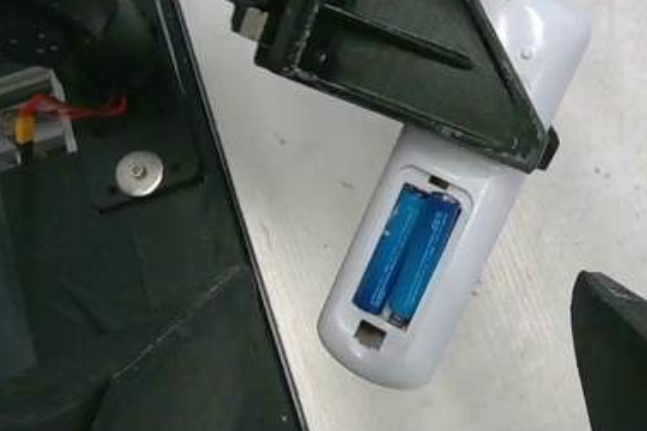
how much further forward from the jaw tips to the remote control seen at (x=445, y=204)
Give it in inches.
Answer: 2.4 inches
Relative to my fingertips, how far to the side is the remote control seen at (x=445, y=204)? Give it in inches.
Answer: Right 0.4 inches
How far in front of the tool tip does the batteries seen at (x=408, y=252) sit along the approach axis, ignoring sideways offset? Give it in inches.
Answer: 2.0 inches
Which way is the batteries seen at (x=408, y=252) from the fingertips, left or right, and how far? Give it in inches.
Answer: Left 0.1 inches
